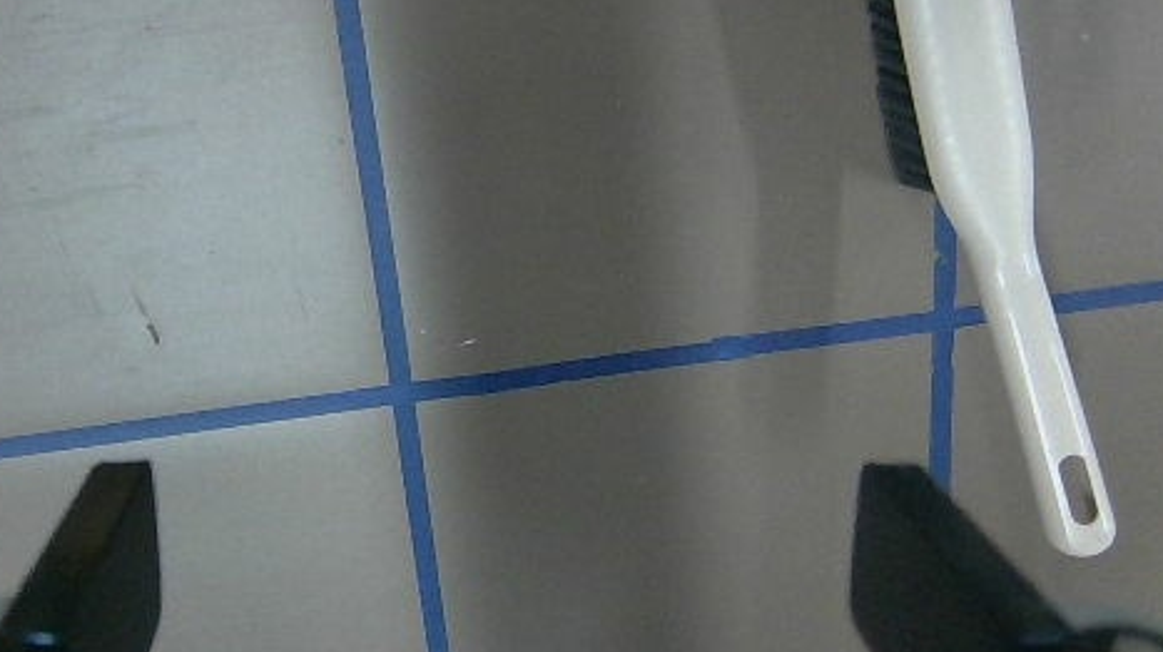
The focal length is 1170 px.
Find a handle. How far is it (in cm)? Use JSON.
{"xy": [1062, 461], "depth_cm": 44.1}
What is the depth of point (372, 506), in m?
0.529
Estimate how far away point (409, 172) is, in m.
0.480
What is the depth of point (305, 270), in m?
0.491
